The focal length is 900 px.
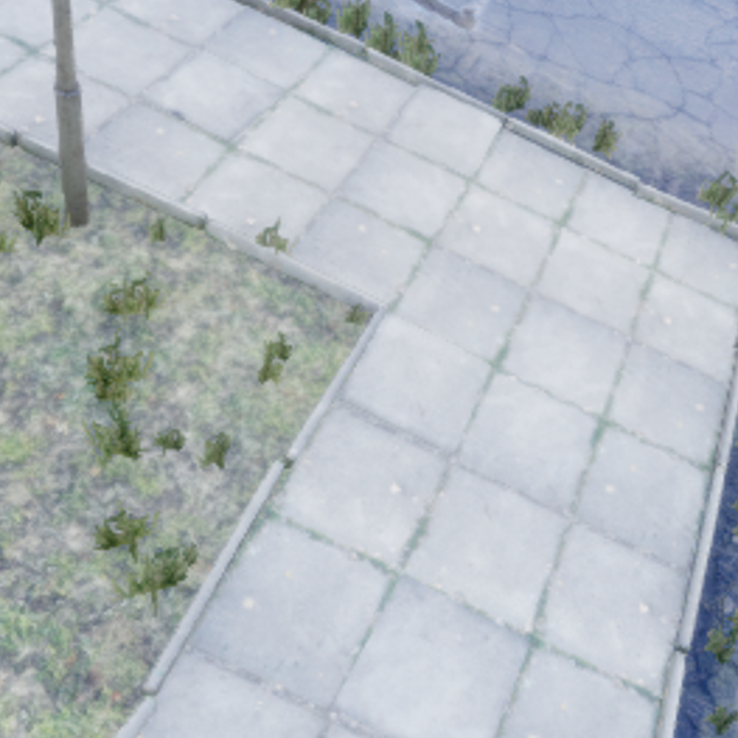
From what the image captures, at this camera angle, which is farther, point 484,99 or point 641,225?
point 484,99

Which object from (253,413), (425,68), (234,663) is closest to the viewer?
(234,663)

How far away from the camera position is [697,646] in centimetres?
631

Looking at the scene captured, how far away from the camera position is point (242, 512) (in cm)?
637

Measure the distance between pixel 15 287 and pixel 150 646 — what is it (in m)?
2.90

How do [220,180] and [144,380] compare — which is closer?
[144,380]

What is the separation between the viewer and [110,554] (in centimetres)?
608

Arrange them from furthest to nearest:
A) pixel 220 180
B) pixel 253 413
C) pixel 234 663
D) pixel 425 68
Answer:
pixel 425 68, pixel 220 180, pixel 253 413, pixel 234 663

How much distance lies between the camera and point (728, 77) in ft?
35.5

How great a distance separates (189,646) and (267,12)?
21.7 feet

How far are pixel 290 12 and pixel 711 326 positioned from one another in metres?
5.44

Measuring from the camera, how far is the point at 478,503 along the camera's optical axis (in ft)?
21.9

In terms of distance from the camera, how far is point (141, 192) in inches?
302

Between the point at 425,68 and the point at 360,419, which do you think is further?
the point at 425,68

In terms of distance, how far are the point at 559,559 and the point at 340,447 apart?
1.80 metres

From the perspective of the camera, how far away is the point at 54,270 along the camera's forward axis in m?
7.24

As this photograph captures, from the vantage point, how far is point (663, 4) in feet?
37.9

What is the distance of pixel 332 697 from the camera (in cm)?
577

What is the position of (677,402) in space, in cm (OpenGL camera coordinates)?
(272, -29, -756)

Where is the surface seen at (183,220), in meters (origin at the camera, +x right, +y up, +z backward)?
(-1.46, 1.26, -7.71)

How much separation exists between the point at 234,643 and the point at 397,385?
2221mm

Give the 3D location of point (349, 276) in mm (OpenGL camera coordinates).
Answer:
(-116, 809, -7728)

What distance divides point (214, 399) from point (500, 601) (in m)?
2.51
